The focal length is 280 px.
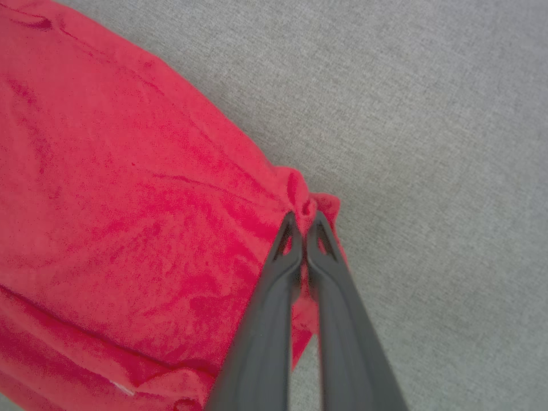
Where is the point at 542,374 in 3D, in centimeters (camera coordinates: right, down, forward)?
(17.3, 11.0, 16.0)

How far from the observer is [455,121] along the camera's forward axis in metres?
0.169

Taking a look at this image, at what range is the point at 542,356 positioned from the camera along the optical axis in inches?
6.29

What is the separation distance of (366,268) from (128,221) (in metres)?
0.143

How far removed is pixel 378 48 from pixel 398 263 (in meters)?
0.138

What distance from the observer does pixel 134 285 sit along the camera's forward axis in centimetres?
16.9

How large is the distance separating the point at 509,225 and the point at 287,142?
5.90 inches

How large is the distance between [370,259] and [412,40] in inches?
5.75

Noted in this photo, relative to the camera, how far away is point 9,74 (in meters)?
0.180

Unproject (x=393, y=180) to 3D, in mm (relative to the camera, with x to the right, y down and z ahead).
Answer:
(73, -15, 167)

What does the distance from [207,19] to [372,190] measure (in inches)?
5.93

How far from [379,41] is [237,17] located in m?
0.093

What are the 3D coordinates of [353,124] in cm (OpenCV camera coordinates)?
(4.9, -5.1, 17.0)

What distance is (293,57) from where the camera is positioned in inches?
6.89

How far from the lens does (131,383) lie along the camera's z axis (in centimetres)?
15.9

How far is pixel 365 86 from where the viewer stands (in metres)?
0.172

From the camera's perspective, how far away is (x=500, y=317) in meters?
0.161

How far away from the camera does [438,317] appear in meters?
0.163
